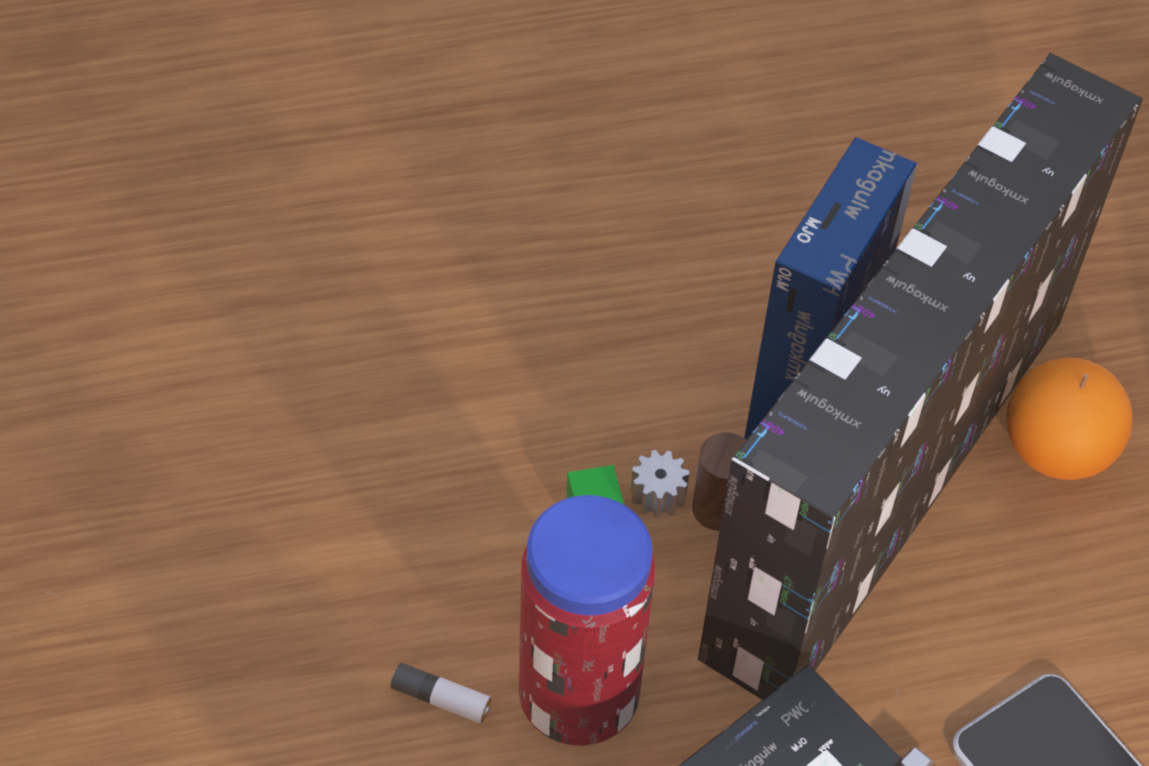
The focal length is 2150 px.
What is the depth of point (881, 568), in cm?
112.4
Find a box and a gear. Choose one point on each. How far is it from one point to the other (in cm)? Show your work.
Box: pixel (909, 379), depth ≈ 97.5 cm
Gear: pixel (659, 483), depth ≈ 114.3 cm
Offset in the image plane ≈ 12.0 cm
Depth offset = 114.3 - 97.5 = 16.8 cm
Total distance = √(offset in the image plane² + depth offset²) = √(12.0² + 16.8²) = 20.6 cm
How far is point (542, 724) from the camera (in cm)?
106.6
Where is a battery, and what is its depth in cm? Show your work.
Pixel: (441, 692)
Edges: (393, 674), (488, 711)
Apparent span = √((488 - 393)² + (711 - 674)²) = 102 px
Physical span ≈ 5.2 cm
Depth = focal length · physical span / apparent span = 2150 · 5.2 / 102 = 109.6 cm
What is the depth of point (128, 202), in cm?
126.7
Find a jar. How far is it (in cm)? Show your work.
Pixel: (584, 619)
Edges: (520, 618), (648, 621)
Apparent span = √((648 - 520)² + (621 - 618)²) = 128 px
Physical span ≈ 6.0 cm
Depth = focal length · physical span / apparent span = 2150 · 6.0 / 128 = 100.8 cm
